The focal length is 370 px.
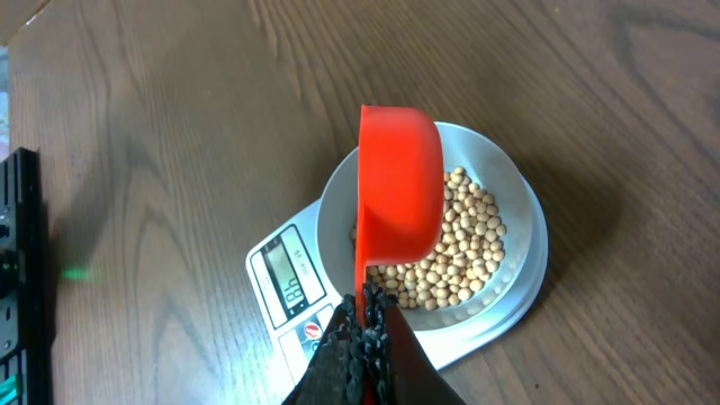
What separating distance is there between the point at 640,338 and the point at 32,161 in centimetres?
71.3

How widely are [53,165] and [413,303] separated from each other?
1.800 feet

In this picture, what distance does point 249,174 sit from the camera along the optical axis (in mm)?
365

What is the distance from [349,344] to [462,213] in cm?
16.3

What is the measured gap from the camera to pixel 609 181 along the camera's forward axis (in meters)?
0.244

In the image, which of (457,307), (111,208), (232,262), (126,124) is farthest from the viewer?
(126,124)

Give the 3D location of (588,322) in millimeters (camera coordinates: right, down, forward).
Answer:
(144, 76, 225)

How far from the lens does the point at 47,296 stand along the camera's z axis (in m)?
0.424

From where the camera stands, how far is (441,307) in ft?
0.708

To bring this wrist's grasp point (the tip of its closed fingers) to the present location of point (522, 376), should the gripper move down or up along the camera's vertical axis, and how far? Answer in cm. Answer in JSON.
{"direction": "down", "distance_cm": 7.6}

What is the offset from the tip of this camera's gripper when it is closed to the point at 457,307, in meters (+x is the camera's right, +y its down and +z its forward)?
(0.058, 0.027, 0.115)

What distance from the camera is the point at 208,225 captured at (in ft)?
1.193

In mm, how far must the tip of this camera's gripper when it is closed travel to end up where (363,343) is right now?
19

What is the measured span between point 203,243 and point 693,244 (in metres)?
0.382

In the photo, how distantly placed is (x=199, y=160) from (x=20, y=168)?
307mm

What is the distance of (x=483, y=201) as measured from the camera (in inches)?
8.72

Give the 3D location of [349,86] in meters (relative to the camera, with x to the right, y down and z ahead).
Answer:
(-0.007, -0.110, 0.352)

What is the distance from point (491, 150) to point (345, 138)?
0.163 m

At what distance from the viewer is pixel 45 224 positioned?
0.469 meters

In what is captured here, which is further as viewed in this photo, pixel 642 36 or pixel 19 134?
pixel 19 134

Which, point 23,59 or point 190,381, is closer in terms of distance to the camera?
point 190,381

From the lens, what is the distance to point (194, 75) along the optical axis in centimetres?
44.7

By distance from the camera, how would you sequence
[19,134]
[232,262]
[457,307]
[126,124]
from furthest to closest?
[19,134] > [126,124] > [232,262] > [457,307]

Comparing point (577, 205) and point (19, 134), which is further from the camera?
point (19, 134)

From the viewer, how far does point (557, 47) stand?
0.287 meters

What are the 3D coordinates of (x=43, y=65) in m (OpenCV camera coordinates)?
(-0.530, -0.228, 0.611)

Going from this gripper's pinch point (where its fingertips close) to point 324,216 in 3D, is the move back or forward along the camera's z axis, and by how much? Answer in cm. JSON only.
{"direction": "forward", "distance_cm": 12.9}
